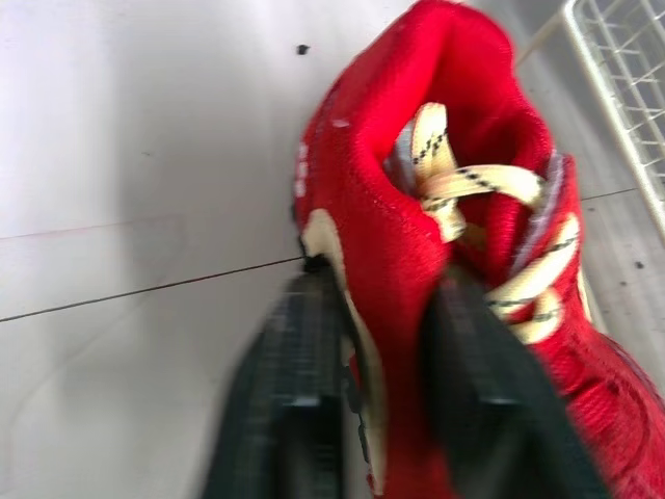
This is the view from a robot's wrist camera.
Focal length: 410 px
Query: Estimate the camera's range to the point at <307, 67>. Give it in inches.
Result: 5.5 inches, roughly.
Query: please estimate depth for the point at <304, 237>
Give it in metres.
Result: Maybe 0.096 metres.
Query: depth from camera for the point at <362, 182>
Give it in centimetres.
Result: Somewhere near 7.4 centimetres.
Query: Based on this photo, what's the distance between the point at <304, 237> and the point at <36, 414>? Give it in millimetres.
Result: It comes to 70 millimetres.
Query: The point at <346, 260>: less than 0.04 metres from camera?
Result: no
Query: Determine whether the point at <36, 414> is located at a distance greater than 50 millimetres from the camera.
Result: yes
